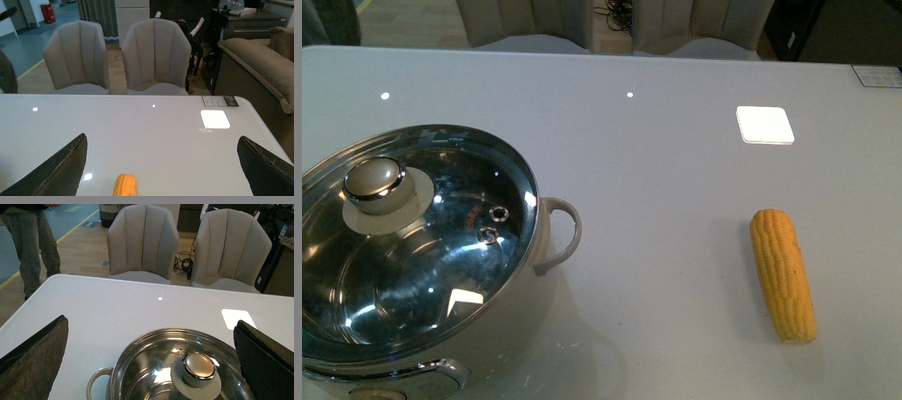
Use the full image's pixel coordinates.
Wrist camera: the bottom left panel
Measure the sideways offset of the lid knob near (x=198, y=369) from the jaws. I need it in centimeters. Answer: Maybe 7.9 cm to the right.
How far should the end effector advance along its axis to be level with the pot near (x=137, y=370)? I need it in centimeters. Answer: About 15.6 cm.
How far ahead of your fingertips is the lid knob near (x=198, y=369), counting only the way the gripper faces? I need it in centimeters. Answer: 9.5 cm or so.
